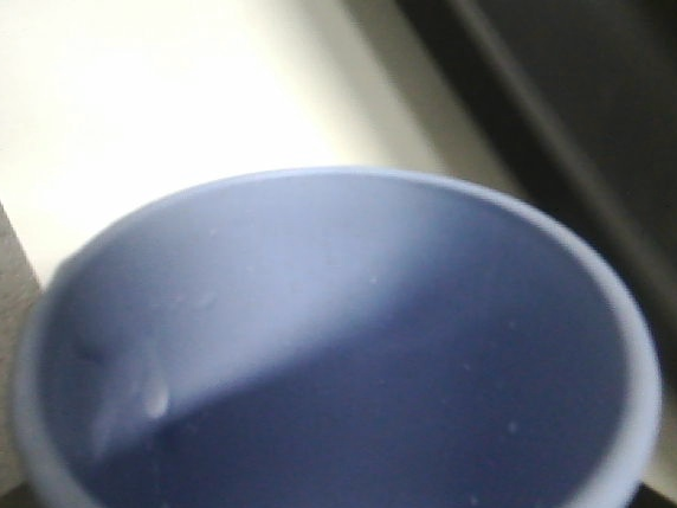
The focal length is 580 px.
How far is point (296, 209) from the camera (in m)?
0.110
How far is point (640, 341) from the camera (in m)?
0.076
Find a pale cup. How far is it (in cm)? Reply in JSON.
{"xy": [331, 379], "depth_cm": 12.7}
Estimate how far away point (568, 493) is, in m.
0.075
